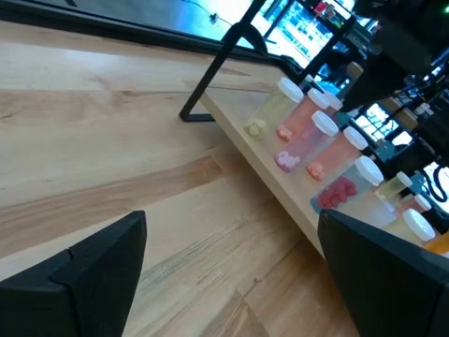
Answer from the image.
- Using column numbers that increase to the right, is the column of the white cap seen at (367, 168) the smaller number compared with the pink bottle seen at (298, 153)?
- No
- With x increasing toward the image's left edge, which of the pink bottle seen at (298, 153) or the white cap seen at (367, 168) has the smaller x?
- The white cap
